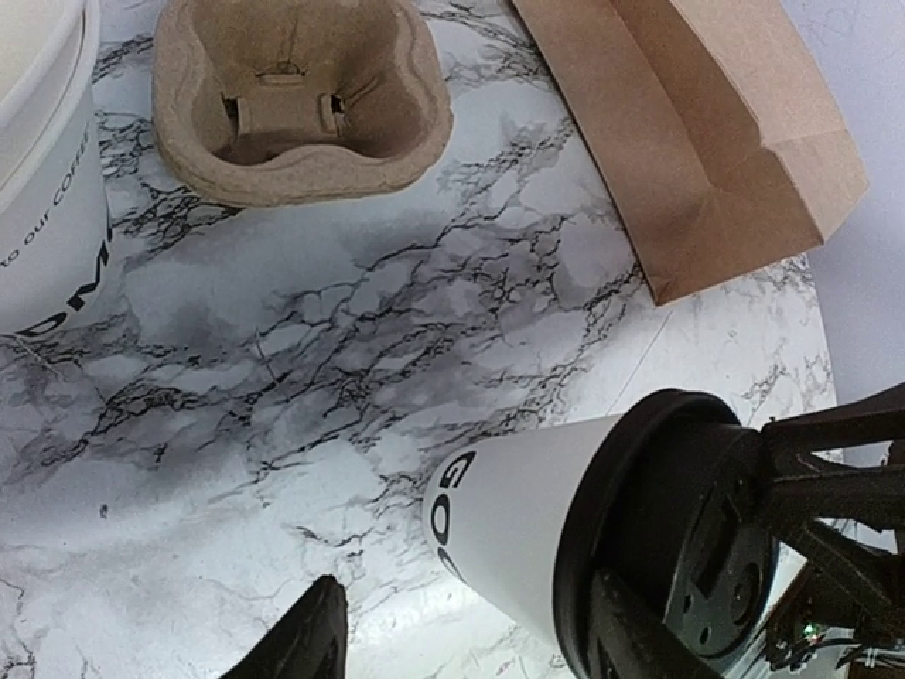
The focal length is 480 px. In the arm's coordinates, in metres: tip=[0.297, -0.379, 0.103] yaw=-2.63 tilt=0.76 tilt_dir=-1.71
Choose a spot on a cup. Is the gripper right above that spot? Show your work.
Cup: pixel (54, 218)
Going straight down, the gripper lands at: (343, 518)
Offset right in the picture: about -0.091 m
Offset up in the picture: about 0.079 m
Picture right, in the arm's axes = (cos(yaw), sin(yaw)) = (cos(-2.63), sin(-2.63)) = (-0.872, -0.490)
Picture up, in the arm's axes = (-sin(yaw), cos(yaw)) = (0.490, -0.872)
Move = offset right * picture right + offset up * picture up = -0.091 * (-0.872, -0.490) + 0.079 * (0.490, -0.872) = (0.118, -0.024) m
New position = tip + move = (0.297, -0.379) + (0.118, -0.024) = (0.415, -0.403) m
Length of the move = sqrt(0.118^2 + (-0.024)^2) = 0.120 m
Lined up (within 0.02 m)? 0.120 >= 0.02, so no
